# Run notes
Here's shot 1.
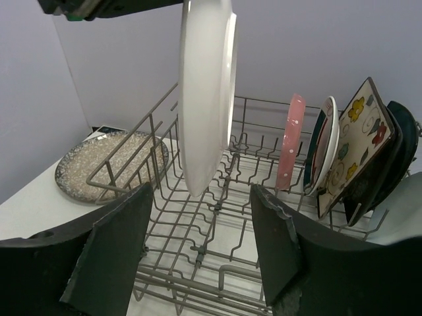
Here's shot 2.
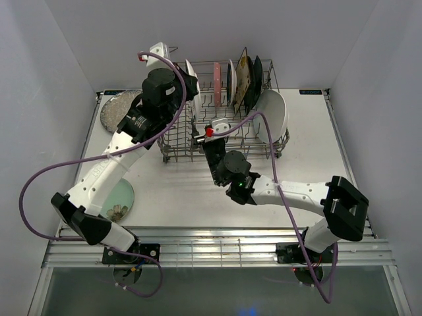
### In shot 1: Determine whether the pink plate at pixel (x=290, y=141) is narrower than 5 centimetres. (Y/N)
Y

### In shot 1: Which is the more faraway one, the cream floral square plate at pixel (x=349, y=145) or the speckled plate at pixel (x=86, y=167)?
The speckled plate

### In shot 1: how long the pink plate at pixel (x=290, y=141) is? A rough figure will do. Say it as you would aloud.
Eighteen centimetres

